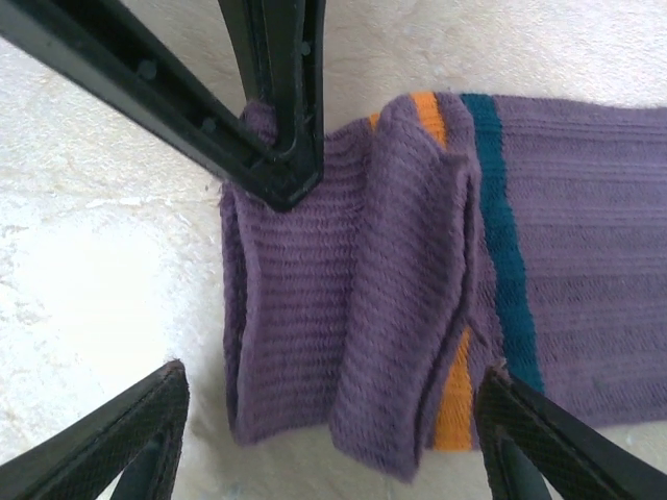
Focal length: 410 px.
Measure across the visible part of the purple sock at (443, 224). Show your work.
True size ≈ 9.8 cm
Edges: (443, 93), (443, 451)
Apparent size = 451 - 93 = 358 px
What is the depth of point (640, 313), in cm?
12.0
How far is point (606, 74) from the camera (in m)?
0.131
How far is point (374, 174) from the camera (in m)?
0.104
